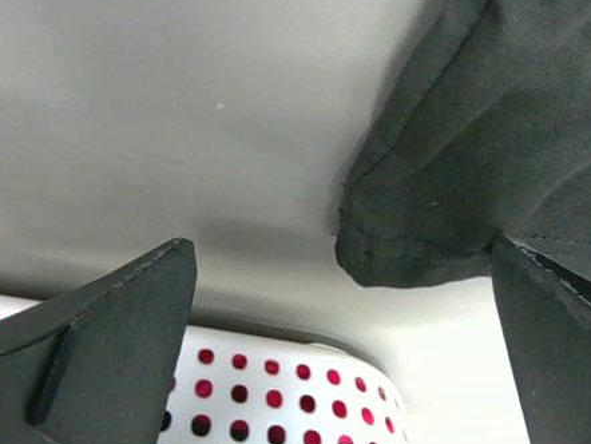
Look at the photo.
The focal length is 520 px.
what's the side-to-side gap from the fingers to the white laundry basket located at (292, 427)
Answer: left by 1.5 centimetres
How far ahead of the fingertips, along the gripper's axis, is the plain black t-shirt located at (572, 92)?
Answer: ~1.3 centimetres
How far into the scene is the white laundry basket located at (292, 427), counting from the camera?
Answer: ~16.0 centimetres
Is the plain black t-shirt located at (572, 92) on the gripper's line, within 3.4 centimetres? Return a boolean.
Answer: false
